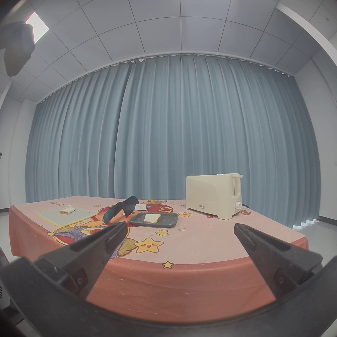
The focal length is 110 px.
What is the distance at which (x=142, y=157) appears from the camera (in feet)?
4.426

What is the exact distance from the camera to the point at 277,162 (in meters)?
1.085

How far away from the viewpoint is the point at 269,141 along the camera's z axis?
112.0 cm

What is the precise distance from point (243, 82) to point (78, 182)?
2.792 metres

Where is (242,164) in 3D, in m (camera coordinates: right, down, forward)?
(0.855, -0.040, 1.178)

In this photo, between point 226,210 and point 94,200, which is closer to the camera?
point 226,210

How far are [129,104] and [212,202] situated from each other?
5.118 ft

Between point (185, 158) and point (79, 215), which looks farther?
point (185, 158)

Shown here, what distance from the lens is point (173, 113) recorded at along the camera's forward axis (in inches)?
51.97

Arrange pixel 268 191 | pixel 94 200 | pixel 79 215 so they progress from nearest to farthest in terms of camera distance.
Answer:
pixel 79 215 < pixel 94 200 < pixel 268 191

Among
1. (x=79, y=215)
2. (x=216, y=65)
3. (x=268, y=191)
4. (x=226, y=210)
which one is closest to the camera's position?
(x=226, y=210)

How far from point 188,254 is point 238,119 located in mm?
1535

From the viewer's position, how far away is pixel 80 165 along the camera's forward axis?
145.5 cm

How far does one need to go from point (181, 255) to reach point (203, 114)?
1411mm

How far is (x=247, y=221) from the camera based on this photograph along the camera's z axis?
0.306 m

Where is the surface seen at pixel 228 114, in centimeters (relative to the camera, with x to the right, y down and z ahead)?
(72.9, -68.0, 122.3)

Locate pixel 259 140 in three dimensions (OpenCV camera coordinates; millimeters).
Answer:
(1119, -346, 1148)

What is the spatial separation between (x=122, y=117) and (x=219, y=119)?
122.2cm

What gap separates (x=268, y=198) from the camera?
1.094 metres

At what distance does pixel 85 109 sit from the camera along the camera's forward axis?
4.928ft

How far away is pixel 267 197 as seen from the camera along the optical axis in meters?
1.097

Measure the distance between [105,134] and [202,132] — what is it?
4.036 feet

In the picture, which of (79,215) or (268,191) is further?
(268,191)
